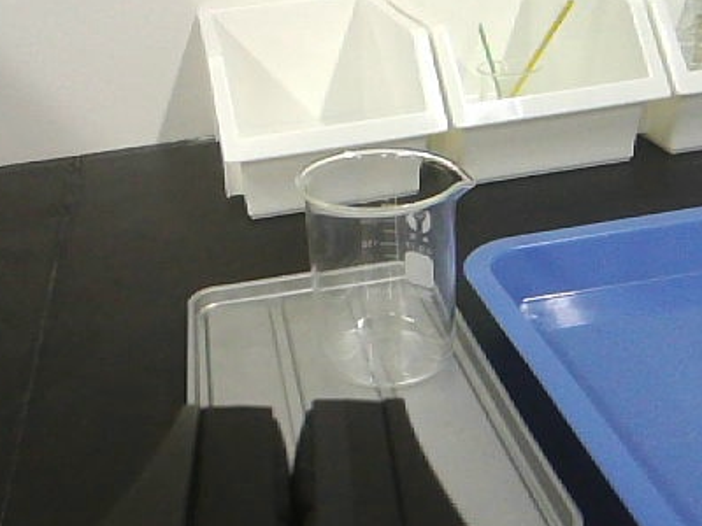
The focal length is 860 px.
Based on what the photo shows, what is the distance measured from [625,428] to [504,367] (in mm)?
67

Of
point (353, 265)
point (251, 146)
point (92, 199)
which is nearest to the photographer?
point (353, 265)

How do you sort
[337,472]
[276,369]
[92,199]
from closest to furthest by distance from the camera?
1. [337,472]
2. [276,369]
3. [92,199]

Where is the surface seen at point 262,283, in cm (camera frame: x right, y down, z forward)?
(-5.3, 1.2, 51.2)

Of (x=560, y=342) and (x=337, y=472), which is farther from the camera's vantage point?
(x=560, y=342)

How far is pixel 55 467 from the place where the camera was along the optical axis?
0.389 m

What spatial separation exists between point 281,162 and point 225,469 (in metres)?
0.502

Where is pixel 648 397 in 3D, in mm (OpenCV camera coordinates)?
(133, 60, 403)

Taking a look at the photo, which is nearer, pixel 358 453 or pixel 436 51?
pixel 358 453

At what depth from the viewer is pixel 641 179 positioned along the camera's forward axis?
0.626 m

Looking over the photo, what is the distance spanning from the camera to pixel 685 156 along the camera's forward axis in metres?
0.656

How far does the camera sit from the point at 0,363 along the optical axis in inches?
18.55

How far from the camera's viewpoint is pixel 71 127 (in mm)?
768

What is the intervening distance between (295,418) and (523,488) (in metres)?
0.110

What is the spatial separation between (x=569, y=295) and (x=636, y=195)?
5.99 inches

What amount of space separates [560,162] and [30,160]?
0.463 metres

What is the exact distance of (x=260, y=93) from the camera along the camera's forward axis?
0.773 metres

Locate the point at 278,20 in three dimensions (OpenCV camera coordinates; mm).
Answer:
(-64, -214, 754)

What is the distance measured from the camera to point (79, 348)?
1.572 feet

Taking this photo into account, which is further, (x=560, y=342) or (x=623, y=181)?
(x=623, y=181)

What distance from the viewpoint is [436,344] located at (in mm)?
421

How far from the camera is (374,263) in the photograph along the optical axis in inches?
15.26

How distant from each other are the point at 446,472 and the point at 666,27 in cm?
40.7
